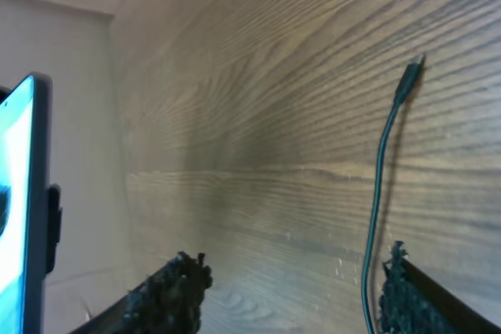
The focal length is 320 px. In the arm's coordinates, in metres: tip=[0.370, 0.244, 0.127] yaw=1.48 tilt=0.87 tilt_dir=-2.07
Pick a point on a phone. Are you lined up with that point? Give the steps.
Phone: pixel (18, 121)
Going straight down, the gripper lands at: (468, 197)
Error right in the picture ≈ -0.144 m
Error up in the picture ≈ 0.043 m
Picture right, in the arm's axes = (cos(yaw), sin(yaw)) = (cos(1.48), sin(1.48)) = (0.091, 0.996)
Picture up, in the arm's axes = (-sin(yaw), cos(yaw)) = (-0.996, 0.091)
Move = error right × picture right + error up × picture up = -0.144 × (0.091, 0.996) + 0.043 × (-0.996, 0.091) = (-0.056, -0.140) m
Goal = tip + move = (0.370, 0.244) + (-0.056, -0.140) = (0.314, 0.104) m
Length of the move = √((-0.056)² + (-0.140)²) = 0.151 m
Lined up (within 0.02 m)? 0.151 ≥ 0.02, so no
